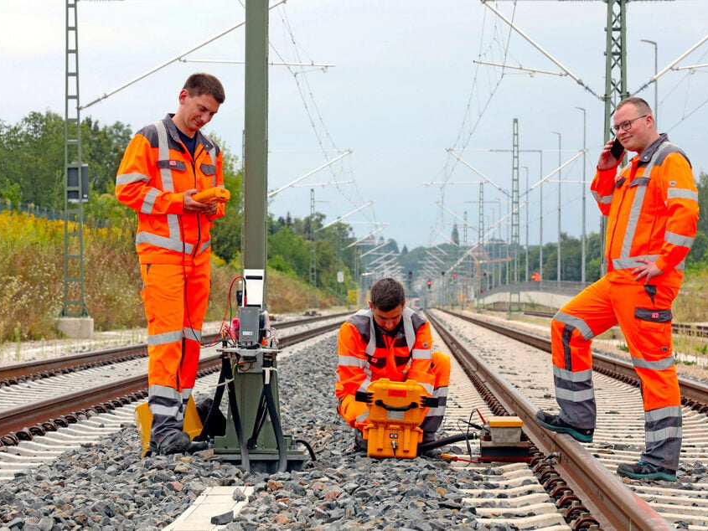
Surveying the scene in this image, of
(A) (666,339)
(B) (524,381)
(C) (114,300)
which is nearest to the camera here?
(A) (666,339)

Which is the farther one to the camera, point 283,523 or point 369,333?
point 369,333

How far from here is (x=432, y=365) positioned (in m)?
5.83

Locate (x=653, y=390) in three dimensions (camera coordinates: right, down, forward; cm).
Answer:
(168, 71, 494)

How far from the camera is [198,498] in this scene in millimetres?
4460

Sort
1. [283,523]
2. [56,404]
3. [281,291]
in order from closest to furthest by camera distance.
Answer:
[283,523] → [56,404] → [281,291]

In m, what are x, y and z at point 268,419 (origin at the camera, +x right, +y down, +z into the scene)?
(-0.53, 0.95, 5.46)

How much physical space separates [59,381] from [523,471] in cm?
689

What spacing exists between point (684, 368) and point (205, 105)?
10468 mm

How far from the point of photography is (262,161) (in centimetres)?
554

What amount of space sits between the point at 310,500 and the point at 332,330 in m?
23.6

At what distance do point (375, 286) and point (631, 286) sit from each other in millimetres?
1531

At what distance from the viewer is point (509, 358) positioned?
16245 millimetres

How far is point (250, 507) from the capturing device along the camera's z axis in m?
4.19

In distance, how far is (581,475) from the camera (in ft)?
15.3

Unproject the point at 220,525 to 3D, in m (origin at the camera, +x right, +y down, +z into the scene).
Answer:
(-0.59, 1.15, 3.92)

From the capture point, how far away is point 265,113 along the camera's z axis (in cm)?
561

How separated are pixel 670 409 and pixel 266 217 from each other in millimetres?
2649

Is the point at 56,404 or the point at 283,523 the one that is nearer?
the point at 283,523

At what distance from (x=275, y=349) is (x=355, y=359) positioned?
0.59 meters

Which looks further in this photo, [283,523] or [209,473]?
[209,473]

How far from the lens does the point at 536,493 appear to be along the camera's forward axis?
4.59 m

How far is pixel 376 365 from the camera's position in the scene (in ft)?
19.0
